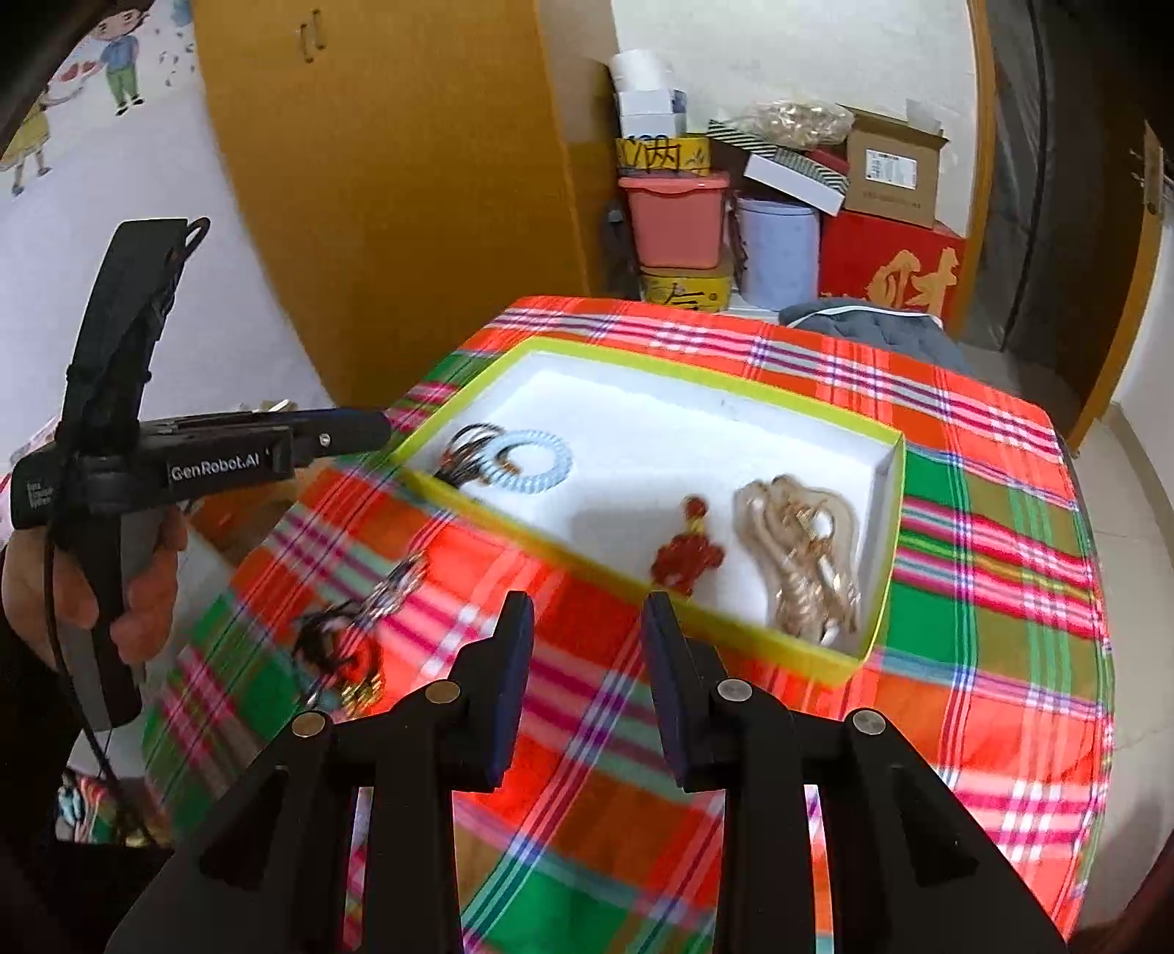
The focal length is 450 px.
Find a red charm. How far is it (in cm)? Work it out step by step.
Pixel: (690, 551)
Edge pixels: (673, 538), (721, 562)
Apparent span = sqrt((721 - 673)**2 + (562 - 538)**2) = 54 px
Physical span ~ 2.6 cm
Distance from the camera = focal length * physical span / apparent span = 450 * 2.6 / 54 = 21.7 cm
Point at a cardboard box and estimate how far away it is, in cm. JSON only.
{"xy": [878, 170], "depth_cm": 63.9}
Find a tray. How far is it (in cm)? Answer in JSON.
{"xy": [654, 432], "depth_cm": 28.9}
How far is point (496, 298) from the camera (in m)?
0.782
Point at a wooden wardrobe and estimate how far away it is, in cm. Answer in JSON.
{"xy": [422, 166], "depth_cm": 58.3}
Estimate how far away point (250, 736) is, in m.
0.179
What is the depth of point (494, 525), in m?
0.240
